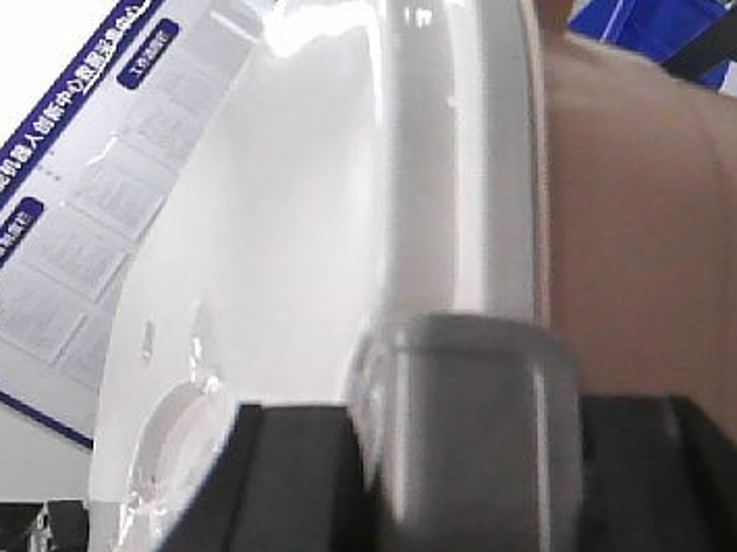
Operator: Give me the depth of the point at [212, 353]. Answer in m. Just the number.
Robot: 0.240
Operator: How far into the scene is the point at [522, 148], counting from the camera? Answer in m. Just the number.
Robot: 0.146
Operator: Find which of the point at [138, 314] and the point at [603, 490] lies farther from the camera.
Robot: point at [138, 314]
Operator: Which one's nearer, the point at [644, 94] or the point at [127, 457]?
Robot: point at [644, 94]
